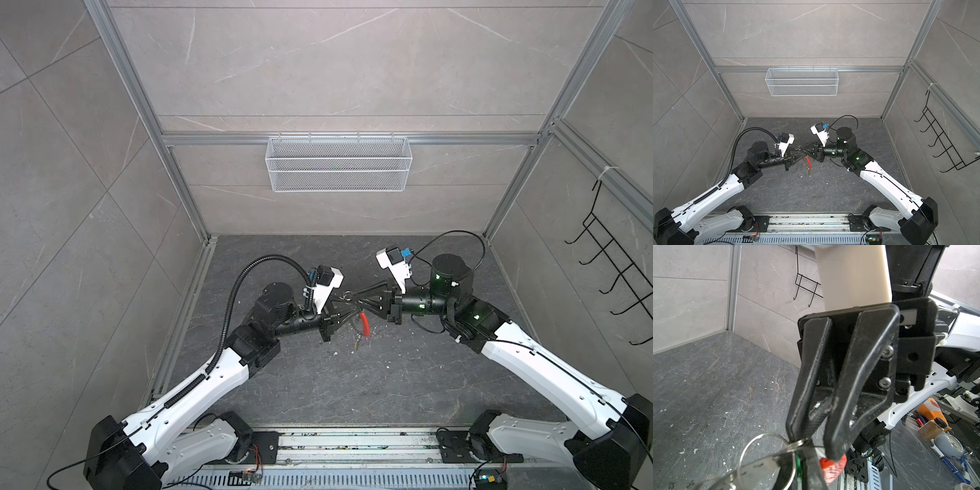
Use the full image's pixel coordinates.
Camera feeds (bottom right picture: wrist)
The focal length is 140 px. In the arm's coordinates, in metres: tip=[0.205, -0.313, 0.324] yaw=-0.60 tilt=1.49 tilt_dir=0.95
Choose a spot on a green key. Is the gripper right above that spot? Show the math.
Green key: at (797, 462)
Where the gripper would land: (799, 447)
Error right in the picture ≈ -0.006 m
Error up in the picture ≈ -0.016 m
Picture right, in the arm's axes = (cos(yaw), sin(yaw)) = (cos(-0.60), sin(-0.60)) = (0.825, -0.565)
Picture up, in the arm's axes = (-sin(yaw), cos(yaw)) = (0.565, 0.825)
Move = error right × picture right + error up × picture up = -0.006 × (0.825, -0.565) + (-0.016) × (0.565, 0.825) = (-0.014, -0.010) m
Goal = tip + move = (0.205, -0.313) + (-0.014, -0.010) = (0.191, -0.323) m
Distance to move = √((-0.014)² + (-0.010)²) = 0.017 m
Lined up (within 0.02 m)? 0.017 < 0.02, so yes
